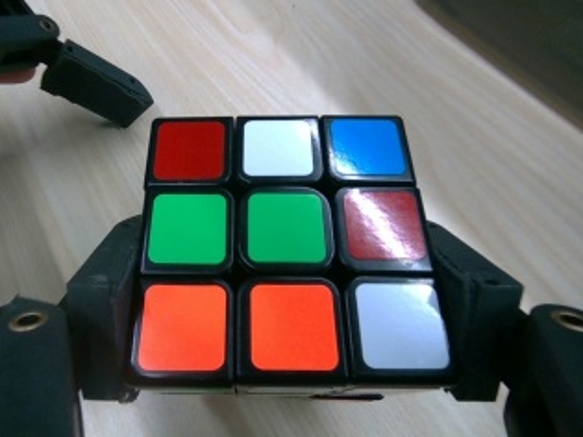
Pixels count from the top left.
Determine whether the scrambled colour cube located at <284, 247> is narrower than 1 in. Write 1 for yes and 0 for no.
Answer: 0
